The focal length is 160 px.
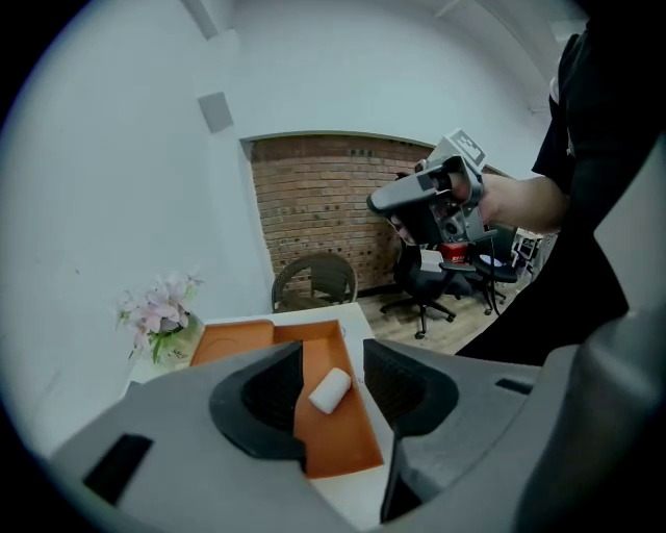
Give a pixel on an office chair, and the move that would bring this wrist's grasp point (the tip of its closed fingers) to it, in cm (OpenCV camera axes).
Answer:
(423, 280), offset (64.7, 5.3, 95.8)

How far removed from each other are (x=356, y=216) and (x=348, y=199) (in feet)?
0.501

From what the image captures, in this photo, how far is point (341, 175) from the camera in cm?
108.3

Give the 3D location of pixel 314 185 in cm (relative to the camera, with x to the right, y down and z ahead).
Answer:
(-14.2, -59.2, 108.0)

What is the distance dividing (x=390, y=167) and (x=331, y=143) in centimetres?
50.8

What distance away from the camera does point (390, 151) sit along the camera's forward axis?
105.5 cm

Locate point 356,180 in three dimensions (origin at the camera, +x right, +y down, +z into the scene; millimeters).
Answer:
(172, -661, 1120)

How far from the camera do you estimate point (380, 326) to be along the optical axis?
1.341m

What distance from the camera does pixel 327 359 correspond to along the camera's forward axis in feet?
0.926

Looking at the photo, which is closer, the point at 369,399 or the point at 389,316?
the point at 369,399

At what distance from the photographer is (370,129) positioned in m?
0.846

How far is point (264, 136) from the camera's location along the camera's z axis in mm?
775

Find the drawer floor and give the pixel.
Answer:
[338,442]

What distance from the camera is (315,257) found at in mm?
1017

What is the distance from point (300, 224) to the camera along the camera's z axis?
3.882 ft

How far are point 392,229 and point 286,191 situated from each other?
95.8 centimetres

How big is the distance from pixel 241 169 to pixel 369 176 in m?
0.914

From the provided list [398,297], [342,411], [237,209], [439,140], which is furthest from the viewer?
[398,297]

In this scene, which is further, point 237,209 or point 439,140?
point 439,140
